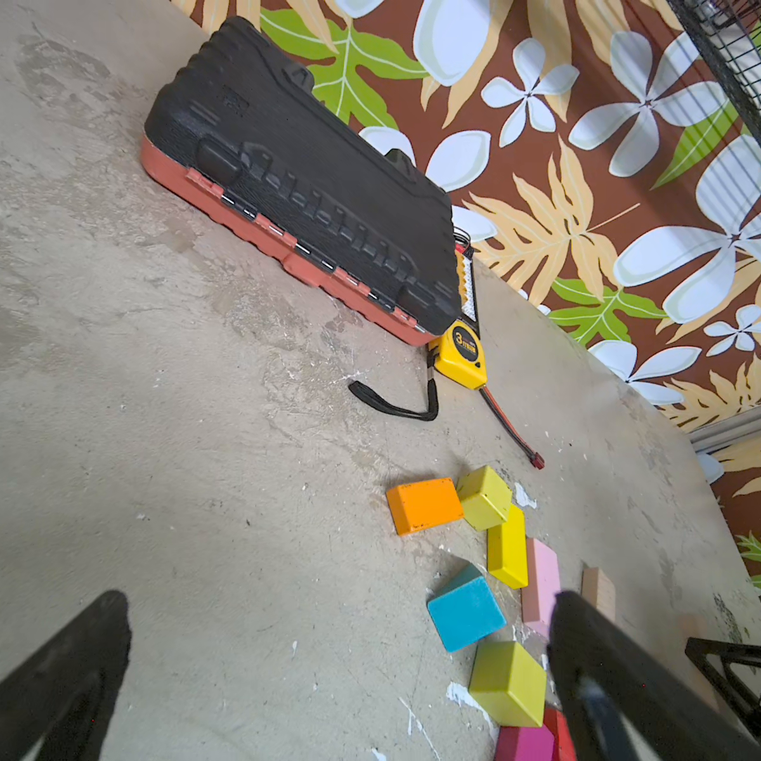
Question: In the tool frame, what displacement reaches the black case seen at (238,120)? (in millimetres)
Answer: The fingertips will meet the black case seen at (238,120) after a gripper-frame move of 65 mm left, 103 mm up and 274 mm forward.

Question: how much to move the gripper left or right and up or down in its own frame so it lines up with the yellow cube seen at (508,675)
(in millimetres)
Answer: To line the gripper up with the yellow cube seen at (508,675) in its own frame, it should move 100 mm right and 167 mm down.

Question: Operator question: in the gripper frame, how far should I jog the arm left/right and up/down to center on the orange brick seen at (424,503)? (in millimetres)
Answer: Move the gripper 61 mm right and 115 mm down.

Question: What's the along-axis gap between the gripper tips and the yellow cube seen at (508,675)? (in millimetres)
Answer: Still 85 mm.

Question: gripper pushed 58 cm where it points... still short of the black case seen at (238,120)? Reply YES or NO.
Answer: NO

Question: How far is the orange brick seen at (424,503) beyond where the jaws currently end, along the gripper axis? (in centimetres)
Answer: Around 16.2 cm forward.

